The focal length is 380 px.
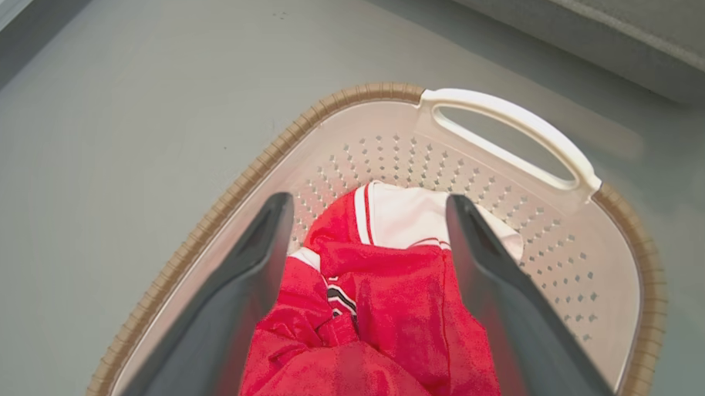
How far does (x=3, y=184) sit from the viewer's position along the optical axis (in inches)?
16.69

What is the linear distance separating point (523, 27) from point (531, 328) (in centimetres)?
37.4

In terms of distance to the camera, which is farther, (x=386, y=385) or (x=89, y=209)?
(x=89, y=209)

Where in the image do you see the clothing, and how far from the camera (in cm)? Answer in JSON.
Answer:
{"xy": [367, 353], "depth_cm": 23.7}

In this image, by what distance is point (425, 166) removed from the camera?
11.59 inches

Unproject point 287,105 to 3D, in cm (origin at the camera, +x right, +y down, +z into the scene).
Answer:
(-7.2, -10.4, 42.1)

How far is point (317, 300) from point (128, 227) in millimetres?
237

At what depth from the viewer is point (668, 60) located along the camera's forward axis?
28.1 cm

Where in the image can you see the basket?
(328, 105)

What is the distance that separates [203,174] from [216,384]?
14.61 inches

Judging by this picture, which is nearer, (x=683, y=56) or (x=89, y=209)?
(x=683, y=56)

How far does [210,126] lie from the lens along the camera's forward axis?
421 millimetres

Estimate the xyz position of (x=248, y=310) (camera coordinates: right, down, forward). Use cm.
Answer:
(-2.1, 2.2, 7.6)

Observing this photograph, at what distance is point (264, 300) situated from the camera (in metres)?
0.085

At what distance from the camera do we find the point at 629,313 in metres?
0.197

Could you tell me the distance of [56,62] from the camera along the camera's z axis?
18.69 inches

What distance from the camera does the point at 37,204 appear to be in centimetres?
41.2

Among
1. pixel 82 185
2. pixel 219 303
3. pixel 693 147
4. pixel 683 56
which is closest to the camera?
pixel 219 303

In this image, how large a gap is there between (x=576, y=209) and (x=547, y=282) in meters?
0.082
